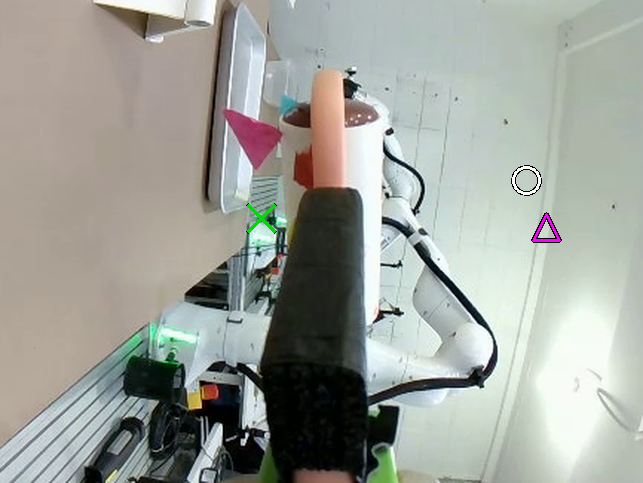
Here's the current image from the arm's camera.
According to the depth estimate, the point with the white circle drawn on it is 4.0 meters from the camera.
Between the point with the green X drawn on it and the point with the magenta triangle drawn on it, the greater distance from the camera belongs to the point with the magenta triangle drawn on it.
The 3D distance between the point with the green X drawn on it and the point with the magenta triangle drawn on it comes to 2.5 meters.
